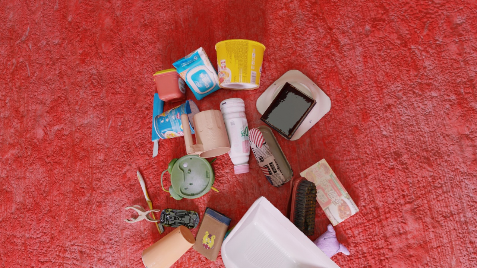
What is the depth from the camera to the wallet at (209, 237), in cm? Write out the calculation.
Edges: (219, 212), (203, 255)
True span across the line of sight ≈ 11.8 cm
Apparent span = √((219 − 203)² + (255 − 212)²) = 46 px
Focal length ≈ 340 px
Distance = focal length × true span ÷ apparent span = 340 × 11.8 ÷ 46 = 87.2 cm
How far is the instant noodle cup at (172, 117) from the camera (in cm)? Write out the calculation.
Edges: (156, 132), (199, 111)
True span across the line of sight ≈ 13.4 cm
Apparent span = √((199 − 156)² + (132 − 111)²) = 48 px
Distance = focal length × true span ÷ apparent span = 340 × 13.4 ÷ 48 = 94.9 cm
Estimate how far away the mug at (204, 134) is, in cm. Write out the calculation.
Edges: (203, 110), (210, 157)
True span across the line of sight ≈ 12.0 cm
Apparent span = √((210 − 203)² + (157 − 110)²) = 48 px
Distance = focal length × true span ÷ apparent span = 340 × 12.0 ÷ 48 = 85.0 cm
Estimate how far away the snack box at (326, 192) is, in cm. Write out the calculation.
Edges: (312, 165), (346, 219)
True span across the line of sight ≈ 15.9 cm
Apparent span = √((346 − 312)² + (219 − 165)²) = 64 px
Distance = focal length × true span ÷ apparent span = 340 × 15.9 ÷ 64 = 84.5 cm
